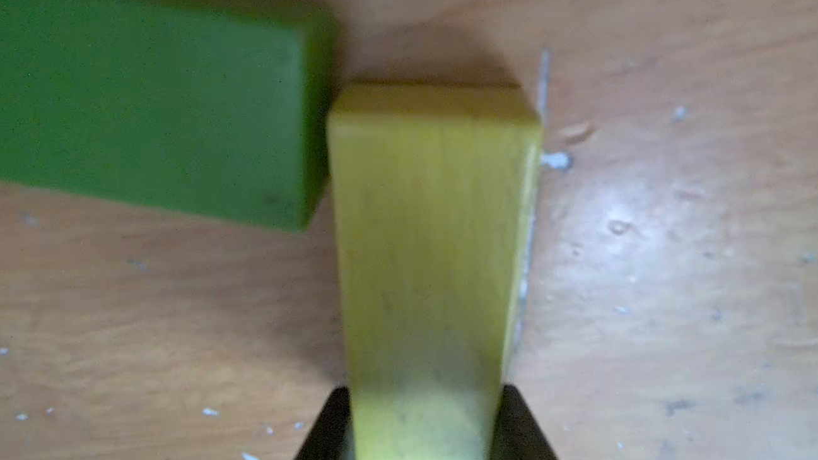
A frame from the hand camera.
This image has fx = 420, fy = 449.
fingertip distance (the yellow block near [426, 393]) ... 0.02 m
